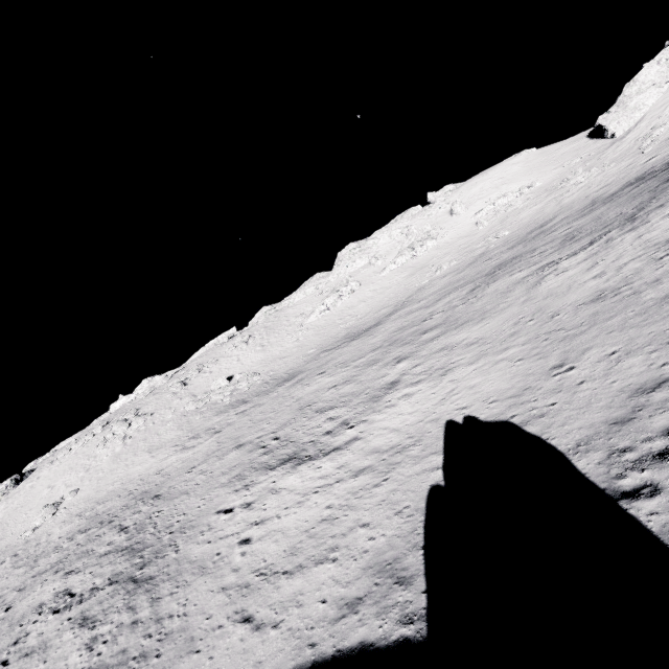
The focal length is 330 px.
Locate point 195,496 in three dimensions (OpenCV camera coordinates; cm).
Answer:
(-859, 1002, 2075)

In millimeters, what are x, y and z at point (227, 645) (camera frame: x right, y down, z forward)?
(-3221, 9348, 10055)

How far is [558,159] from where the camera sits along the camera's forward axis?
185 feet

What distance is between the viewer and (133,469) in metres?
35.0

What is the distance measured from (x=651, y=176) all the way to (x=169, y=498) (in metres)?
45.6

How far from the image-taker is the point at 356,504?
13133 millimetres

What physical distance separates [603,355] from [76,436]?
73.8 meters

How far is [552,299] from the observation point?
1830 centimetres

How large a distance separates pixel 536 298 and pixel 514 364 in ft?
21.2

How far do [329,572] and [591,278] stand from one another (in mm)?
18368

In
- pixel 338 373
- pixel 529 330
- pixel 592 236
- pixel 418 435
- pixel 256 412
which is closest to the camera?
pixel 418 435

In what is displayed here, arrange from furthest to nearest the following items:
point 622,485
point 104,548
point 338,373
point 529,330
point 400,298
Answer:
point 400,298
point 338,373
point 104,548
point 529,330
point 622,485

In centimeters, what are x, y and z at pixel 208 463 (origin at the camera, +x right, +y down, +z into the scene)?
(-943, 967, 2505)

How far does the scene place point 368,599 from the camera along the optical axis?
905cm

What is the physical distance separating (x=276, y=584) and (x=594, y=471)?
10.4 meters

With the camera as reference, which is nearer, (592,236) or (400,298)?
(592,236)

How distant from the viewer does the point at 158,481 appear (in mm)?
27438

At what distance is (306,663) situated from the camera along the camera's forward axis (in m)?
8.34

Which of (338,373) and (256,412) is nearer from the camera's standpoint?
(338,373)

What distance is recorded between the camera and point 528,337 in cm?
1667

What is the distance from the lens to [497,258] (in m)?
36.6

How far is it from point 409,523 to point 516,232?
144 feet

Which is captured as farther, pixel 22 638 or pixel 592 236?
pixel 592 236
